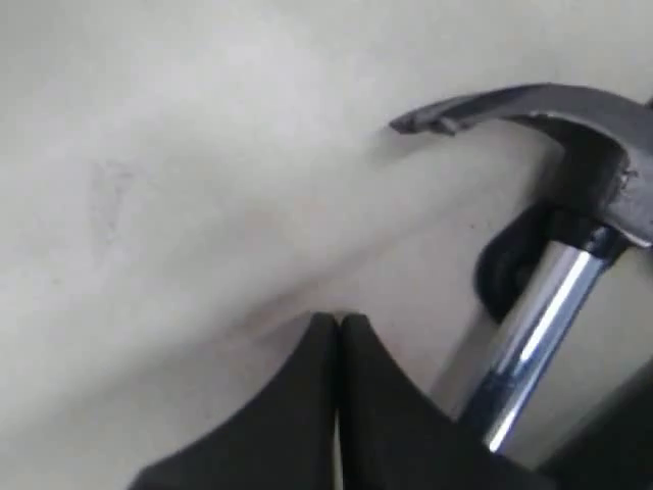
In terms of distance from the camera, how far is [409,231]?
13.3cm

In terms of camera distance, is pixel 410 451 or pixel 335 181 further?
pixel 335 181

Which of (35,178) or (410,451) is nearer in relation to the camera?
(410,451)

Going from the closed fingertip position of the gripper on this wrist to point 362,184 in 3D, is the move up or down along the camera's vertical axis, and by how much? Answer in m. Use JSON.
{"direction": "up", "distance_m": 0.044}

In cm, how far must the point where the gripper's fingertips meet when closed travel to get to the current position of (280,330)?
1.8

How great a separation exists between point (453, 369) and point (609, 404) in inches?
1.81

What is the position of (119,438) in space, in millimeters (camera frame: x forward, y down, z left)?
(127, 53, 52)

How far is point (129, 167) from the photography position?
12.2 centimetres

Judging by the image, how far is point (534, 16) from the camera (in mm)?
133

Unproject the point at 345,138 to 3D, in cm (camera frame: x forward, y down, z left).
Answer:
(12.9, -2.2, -0.5)

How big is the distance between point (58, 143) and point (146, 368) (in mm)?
58

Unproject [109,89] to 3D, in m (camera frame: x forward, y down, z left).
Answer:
(0.120, -0.032, 0.051)

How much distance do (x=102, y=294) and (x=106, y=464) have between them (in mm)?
43

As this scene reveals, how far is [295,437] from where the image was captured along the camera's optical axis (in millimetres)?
67

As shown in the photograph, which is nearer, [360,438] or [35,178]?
[360,438]

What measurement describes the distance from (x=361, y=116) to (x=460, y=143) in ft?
0.091

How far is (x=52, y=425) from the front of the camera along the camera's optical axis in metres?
0.124

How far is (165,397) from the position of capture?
0.128 meters

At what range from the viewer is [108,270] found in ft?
0.403

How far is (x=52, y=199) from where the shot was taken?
0.393 ft

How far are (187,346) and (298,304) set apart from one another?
0.030 meters

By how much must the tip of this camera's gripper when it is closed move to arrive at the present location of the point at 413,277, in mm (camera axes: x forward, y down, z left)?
(15, -20, -22)

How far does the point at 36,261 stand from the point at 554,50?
5.58 inches

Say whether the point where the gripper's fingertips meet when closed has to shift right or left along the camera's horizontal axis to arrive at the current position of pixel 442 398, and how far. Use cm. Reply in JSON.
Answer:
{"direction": "right", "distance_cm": 3.0}

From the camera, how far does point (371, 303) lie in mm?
134
